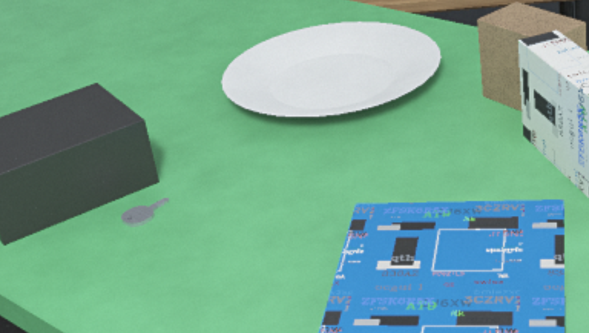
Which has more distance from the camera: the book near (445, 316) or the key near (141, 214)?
Of the pair the key near (141, 214) and the book near (445, 316), the one farther out is the key.
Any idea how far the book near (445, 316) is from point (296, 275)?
The direct distance between the book near (445, 316) and point (296, 275) works out to 13.5cm.
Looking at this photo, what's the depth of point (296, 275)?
The z-distance from the camera to point (296, 275) is 86.1cm.
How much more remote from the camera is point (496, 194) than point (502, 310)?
The front-to-back separation from point (502, 310) back to point (496, 194) is 14.9cm.
